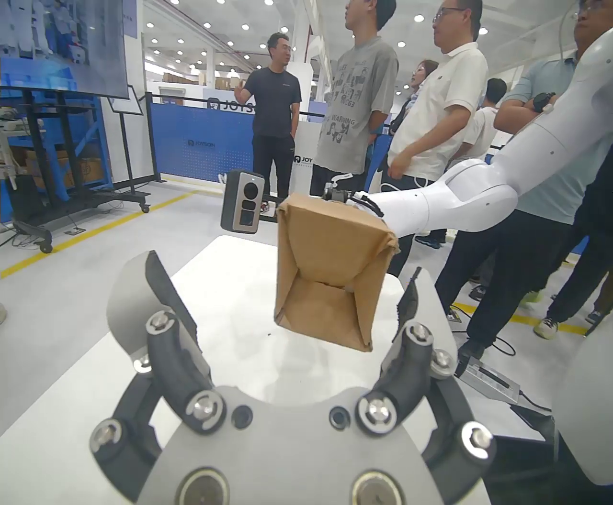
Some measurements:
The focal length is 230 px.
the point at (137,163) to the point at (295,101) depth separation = 99 cm.
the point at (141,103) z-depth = 276 cm.
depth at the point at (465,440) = 6 cm.
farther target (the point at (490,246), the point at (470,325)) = The point at (470,325).
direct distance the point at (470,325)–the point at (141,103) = 402 cm.
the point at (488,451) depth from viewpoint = 5 cm.
